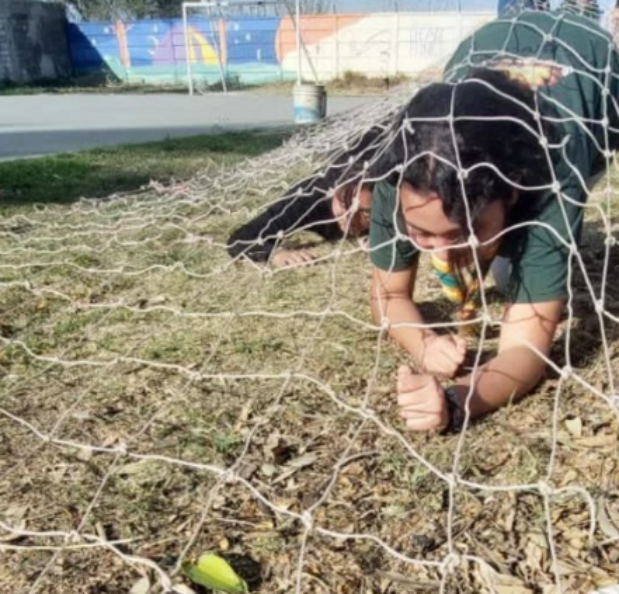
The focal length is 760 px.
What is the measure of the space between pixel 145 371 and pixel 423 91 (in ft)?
2.01

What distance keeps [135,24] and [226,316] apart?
1197cm

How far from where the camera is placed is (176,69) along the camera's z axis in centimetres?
1196

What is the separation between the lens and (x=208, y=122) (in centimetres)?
555

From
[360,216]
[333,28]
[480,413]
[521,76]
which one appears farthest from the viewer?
[333,28]

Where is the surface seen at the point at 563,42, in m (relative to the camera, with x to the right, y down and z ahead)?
(0.46, -0.46, 1.36)

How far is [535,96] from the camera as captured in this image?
1.09 meters

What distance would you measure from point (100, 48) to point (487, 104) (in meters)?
12.9

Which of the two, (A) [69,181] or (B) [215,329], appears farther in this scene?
(A) [69,181]

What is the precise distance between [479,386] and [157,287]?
84 centimetres

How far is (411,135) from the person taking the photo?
3.39ft

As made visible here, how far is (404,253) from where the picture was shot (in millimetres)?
1168

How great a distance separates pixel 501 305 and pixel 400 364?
338mm

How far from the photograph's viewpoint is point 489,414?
1.03m

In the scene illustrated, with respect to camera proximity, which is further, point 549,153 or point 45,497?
point 549,153

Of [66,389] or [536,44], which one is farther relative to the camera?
[536,44]

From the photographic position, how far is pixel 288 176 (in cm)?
241

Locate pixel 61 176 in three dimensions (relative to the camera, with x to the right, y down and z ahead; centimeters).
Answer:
(-92, -44, 284)

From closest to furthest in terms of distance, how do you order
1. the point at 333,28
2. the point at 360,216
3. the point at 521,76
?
the point at 521,76, the point at 360,216, the point at 333,28

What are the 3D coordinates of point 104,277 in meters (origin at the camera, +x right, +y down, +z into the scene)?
(-0.45, -0.04, 1.68)

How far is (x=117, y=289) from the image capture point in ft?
5.32

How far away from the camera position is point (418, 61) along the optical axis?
10.7 metres

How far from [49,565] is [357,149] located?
3.90 feet
